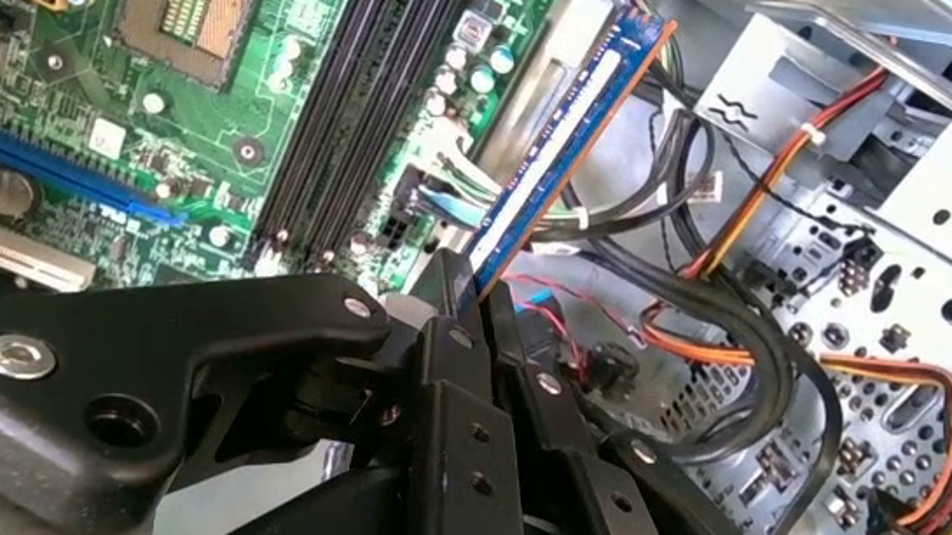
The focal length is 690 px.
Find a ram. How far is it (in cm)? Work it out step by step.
Position in the image: (563, 140)
Endpoints: (474, 276), (651, 15)
Span in the image = √((651 - 474)² + (276 - 15)²) = 315 px
Actual span ≈ 6.3 cm
Depth = focal length × actual span / span in the image = 690 × 6.3 / 315 = 13.8 cm
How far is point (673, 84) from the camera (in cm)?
23.1
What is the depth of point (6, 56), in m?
0.26
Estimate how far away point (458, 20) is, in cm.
25.2
